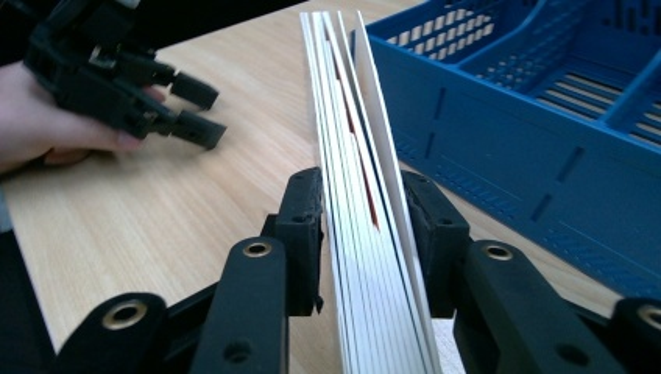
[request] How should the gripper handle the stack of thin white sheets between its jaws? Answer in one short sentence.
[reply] Squeeze it firmly and evenly from both sides so that no layers slip out.
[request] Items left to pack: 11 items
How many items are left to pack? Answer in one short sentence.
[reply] There are 11 items left to pack.
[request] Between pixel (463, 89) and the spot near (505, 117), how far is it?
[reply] 3.0 cm
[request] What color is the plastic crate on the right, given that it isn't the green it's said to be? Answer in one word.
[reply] Blue
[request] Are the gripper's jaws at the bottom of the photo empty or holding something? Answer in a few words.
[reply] Holding something
